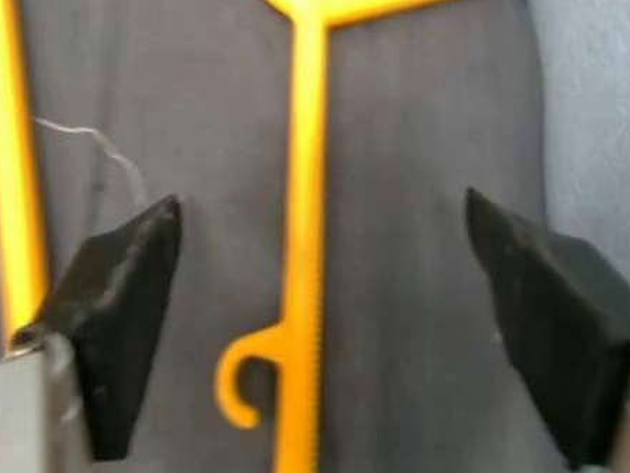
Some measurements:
Operator: Please tell me the depth of the spot at pixel x=214, y=104 as seen from the camera.
Robot: about 6.4 inches
Operator: Please tell me the depth of the spot at pixel x=44, y=97 as seen from the camera.
Robot: about 5.9 inches
Operator: Please tell me the depth of the spot at pixel x=155, y=172 as seen from the camera.
Robot: about 6.2 inches
Operator: Please tell me the depth of the spot at pixel x=263, y=398 as seen from the camera.
Robot: about 6.2 inches
Operator: Please tell me the depth of the spot at pixel x=339, y=202 as seen from the camera.
Robot: about 6.6 inches
Operator: Please tell me the depth of the spot at pixel x=262, y=216 as seen from the camera.
Robot: about 6.4 inches
Operator: How far into the scene is the spot at pixel x=413, y=17, counting from the camera?
Robot: about 6.9 inches
